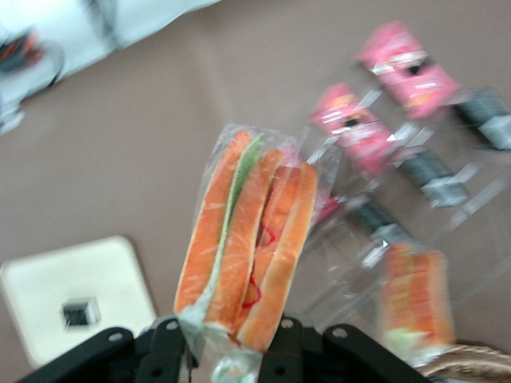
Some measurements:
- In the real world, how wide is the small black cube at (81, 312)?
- About 7.7 centimeters
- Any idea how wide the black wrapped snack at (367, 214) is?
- About 3.2 centimeters
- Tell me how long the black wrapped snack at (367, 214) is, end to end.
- About 6.5 centimeters
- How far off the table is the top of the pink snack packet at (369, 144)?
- About 6.8 centimeters
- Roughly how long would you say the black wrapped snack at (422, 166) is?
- About 7.9 centimeters
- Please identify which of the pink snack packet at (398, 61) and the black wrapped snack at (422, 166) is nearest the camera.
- The black wrapped snack
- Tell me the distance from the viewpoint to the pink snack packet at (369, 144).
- About 42.4 centimeters
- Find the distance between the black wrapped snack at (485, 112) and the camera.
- About 31.9 centimeters
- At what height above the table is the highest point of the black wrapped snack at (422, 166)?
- About 14.6 centimeters
